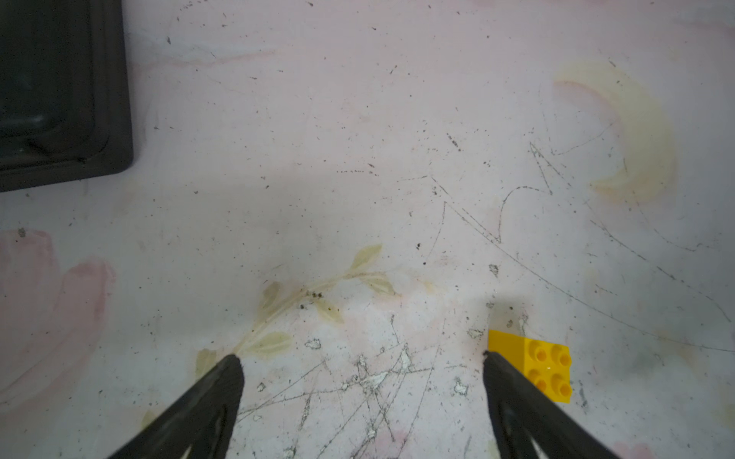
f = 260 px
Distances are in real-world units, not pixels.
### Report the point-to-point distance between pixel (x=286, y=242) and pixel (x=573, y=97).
I'd say 31.5 centimetres.

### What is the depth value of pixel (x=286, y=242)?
I'd estimate 19.4 centimetres.

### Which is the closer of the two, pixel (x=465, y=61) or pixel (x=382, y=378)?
Pixel (x=382, y=378), by the look of it.

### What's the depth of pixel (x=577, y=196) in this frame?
Roughly 24.0 centimetres from the viewpoint.

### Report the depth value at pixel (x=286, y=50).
Roughly 23.0 centimetres from the viewpoint.

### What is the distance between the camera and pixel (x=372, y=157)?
About 21.9 centimetres.

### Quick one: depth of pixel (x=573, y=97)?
26.6 centimetres from the camera.

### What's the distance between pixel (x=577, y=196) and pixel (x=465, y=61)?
It comes to 16.2 centimetres.

